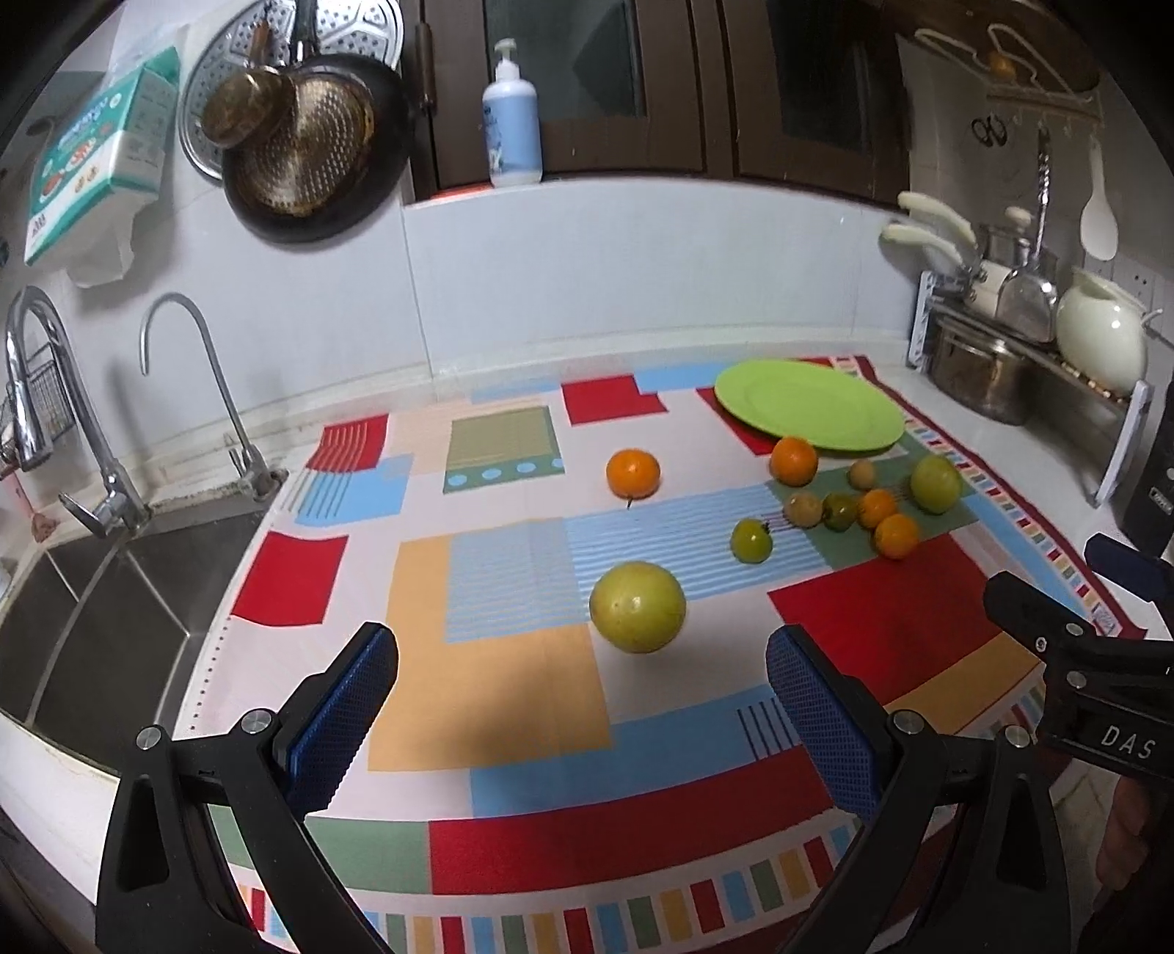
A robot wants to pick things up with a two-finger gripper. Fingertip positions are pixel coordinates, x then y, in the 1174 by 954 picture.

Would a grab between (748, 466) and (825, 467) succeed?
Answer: Yes

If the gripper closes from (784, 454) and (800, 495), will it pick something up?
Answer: Yes

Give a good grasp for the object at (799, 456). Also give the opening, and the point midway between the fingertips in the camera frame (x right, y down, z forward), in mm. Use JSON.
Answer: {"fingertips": [[765, 461], [819, 487]], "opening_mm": 54, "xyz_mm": [174, -20, 346]}

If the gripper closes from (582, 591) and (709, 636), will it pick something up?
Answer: Yes

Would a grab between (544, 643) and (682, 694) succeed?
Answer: No

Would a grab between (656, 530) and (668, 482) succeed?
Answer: No

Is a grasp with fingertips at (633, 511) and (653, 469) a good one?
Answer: Yes

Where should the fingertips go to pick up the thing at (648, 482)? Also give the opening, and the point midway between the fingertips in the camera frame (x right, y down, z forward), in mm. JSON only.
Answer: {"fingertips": [[579, 494], [688, 489]], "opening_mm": 83, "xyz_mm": [39, -5, 341]}

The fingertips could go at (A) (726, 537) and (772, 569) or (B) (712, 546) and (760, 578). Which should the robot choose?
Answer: A

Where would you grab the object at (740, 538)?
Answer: [[714, 543], [785, 559]]

